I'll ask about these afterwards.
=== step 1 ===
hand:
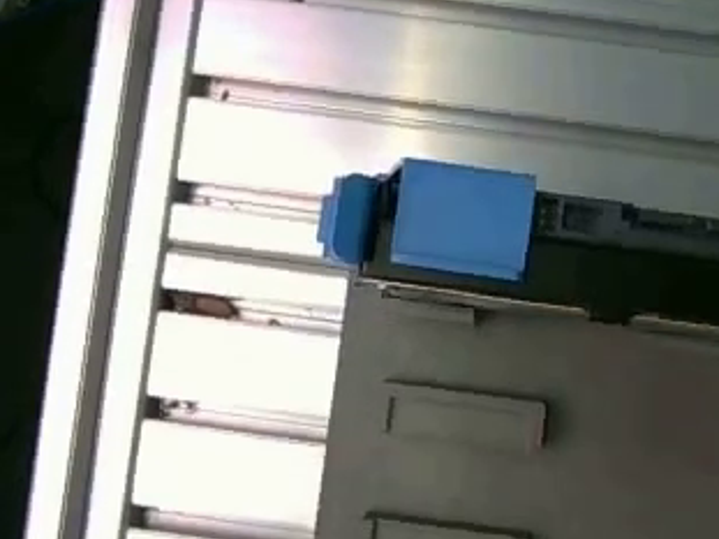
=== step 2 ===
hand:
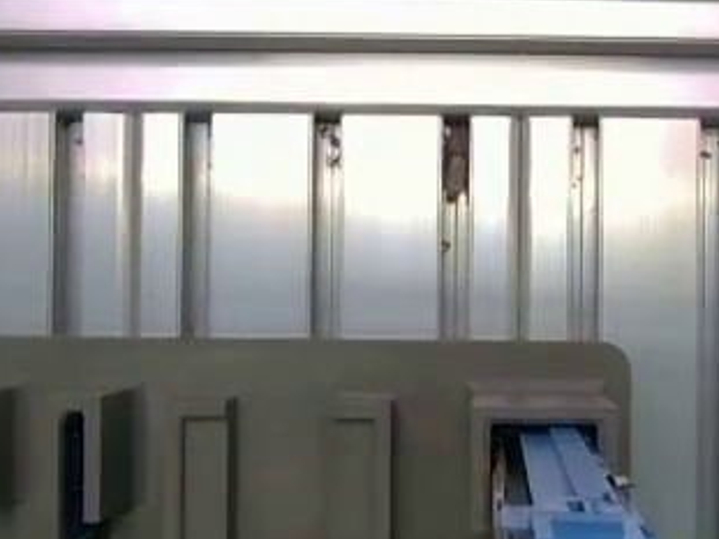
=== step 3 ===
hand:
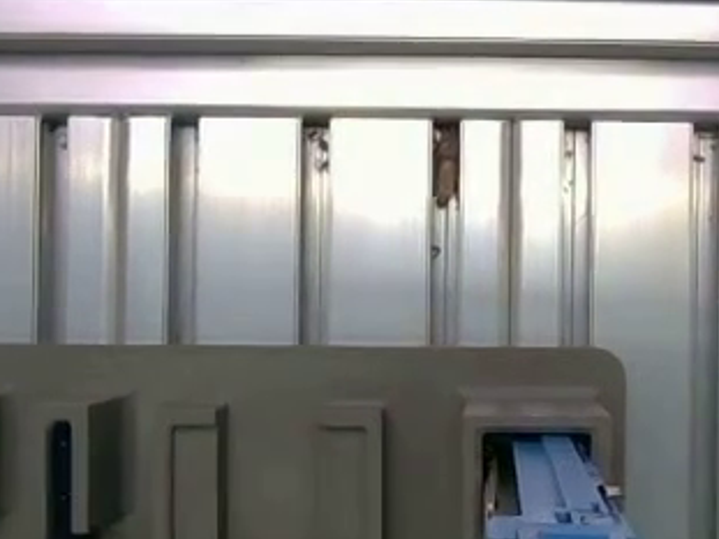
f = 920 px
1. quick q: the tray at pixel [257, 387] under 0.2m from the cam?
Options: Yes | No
No
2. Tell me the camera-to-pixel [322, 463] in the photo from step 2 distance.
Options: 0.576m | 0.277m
0.277m
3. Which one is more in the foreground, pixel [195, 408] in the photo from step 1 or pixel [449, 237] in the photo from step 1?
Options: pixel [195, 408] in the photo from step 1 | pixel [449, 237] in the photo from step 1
pixel [449, 237] in the photo from step 1
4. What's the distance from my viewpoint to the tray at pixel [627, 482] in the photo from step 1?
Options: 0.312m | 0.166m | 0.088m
0.312m
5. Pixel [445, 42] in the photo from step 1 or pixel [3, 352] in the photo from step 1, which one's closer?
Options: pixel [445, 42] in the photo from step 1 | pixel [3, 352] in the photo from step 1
pixel [445, 42] in the photo from step 1
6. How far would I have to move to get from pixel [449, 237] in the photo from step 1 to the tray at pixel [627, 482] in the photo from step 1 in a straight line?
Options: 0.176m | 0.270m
0.176m
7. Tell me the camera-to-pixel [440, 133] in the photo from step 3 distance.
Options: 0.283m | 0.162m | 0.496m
0.283m
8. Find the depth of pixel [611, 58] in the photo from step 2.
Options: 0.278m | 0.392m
0.278m
